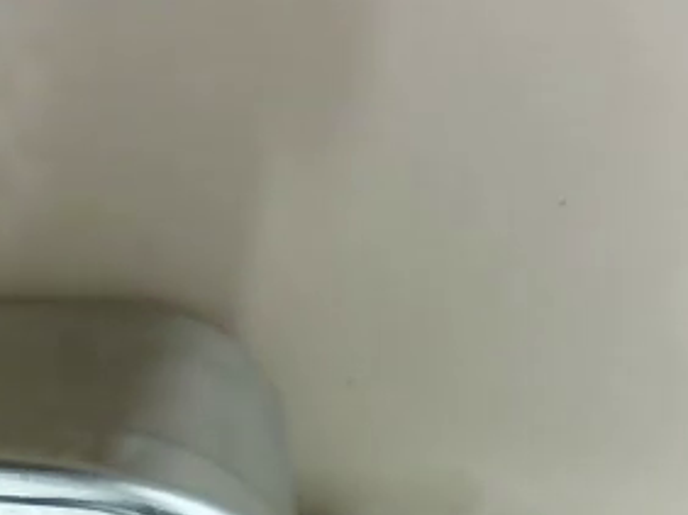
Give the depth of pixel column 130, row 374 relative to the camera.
11.3 cm

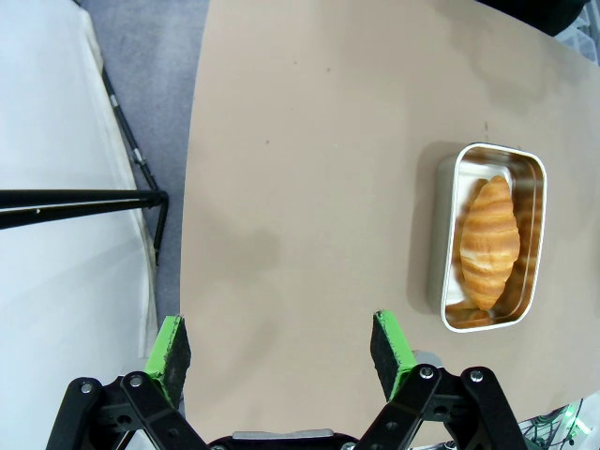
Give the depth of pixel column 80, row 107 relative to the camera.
89.5 cm

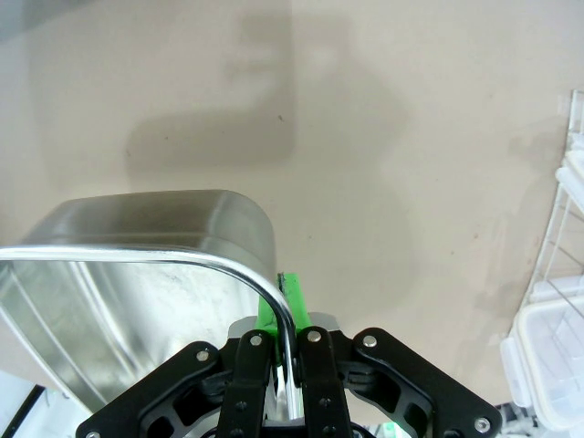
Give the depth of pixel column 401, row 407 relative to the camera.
8.8 cm

